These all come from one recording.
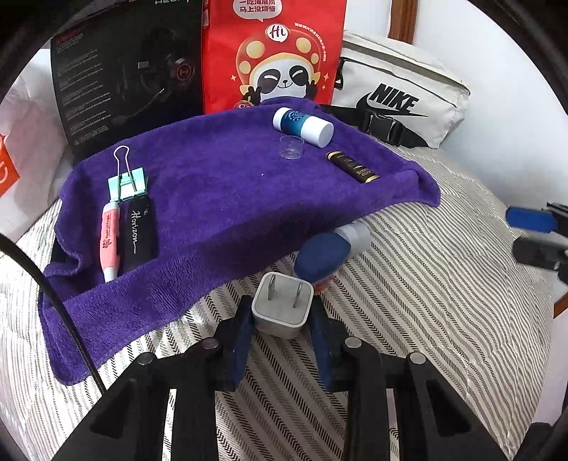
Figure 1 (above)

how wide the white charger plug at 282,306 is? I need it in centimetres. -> 2.8
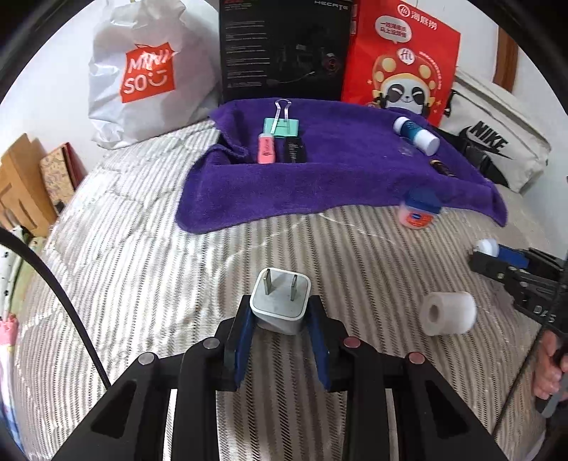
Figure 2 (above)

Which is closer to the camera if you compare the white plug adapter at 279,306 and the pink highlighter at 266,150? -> white plug adapter
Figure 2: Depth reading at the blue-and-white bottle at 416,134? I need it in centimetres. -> 25.4
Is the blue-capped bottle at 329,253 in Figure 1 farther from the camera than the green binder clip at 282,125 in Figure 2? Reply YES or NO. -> NO
